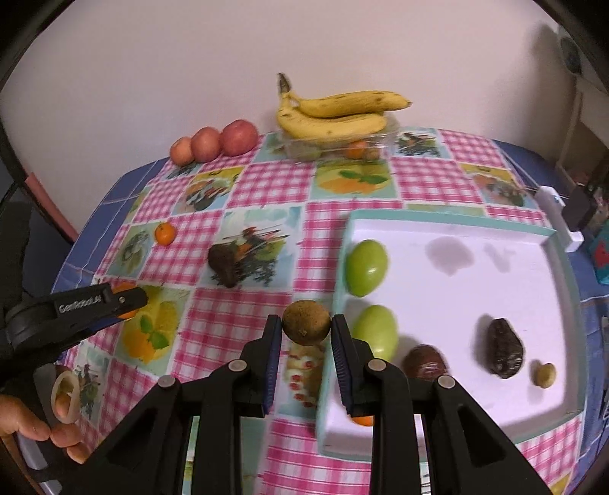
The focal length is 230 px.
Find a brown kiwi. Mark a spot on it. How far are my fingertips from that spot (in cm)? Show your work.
Where the fingertips would meet: pixel (305, 326), depth ≈ 12.9 cm
Brown kiwi: pixel (305, 322), depth ≈ 11.6 cm
Forward = object depth − fingertip depth = 11.6 − 12.9 = -1.3 cm
Right of the fingertips ≈ 0.0 cm
Down from the fingertips ≈ -0.6 cm
Total distance = √(forward² + right² + down²) = √((-1.3)² + 0.0² + (-0.6)²) = 1.4 cm
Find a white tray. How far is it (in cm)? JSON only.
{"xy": [457, 263], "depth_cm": 20.8}
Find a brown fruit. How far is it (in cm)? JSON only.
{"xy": [424, 364], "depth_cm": 14.2}
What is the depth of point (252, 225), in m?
0.30
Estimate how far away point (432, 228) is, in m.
0.23
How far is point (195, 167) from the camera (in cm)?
44.1
